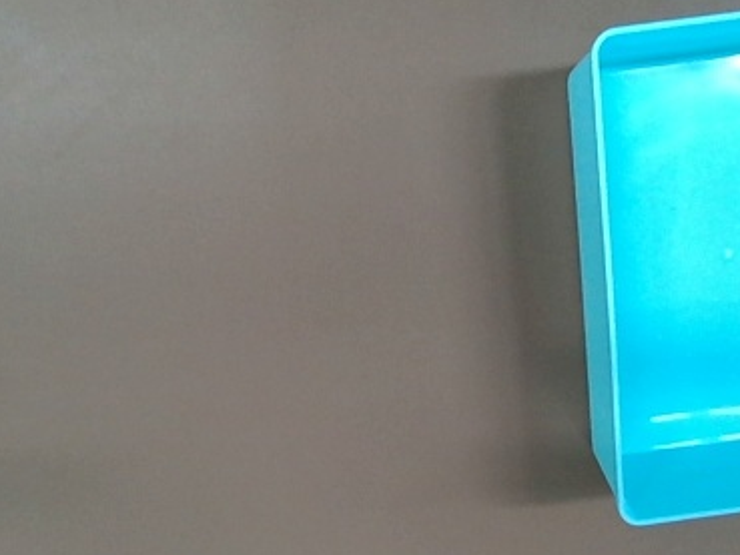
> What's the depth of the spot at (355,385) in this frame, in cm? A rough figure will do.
60 cm.
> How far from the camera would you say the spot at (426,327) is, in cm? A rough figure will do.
60 cm.
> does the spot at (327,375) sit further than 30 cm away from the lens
Yes.
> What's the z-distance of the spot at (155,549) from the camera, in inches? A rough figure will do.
25 in.
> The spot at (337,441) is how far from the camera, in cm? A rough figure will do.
61 cm.
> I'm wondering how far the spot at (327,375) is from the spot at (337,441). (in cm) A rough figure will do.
5 cm.
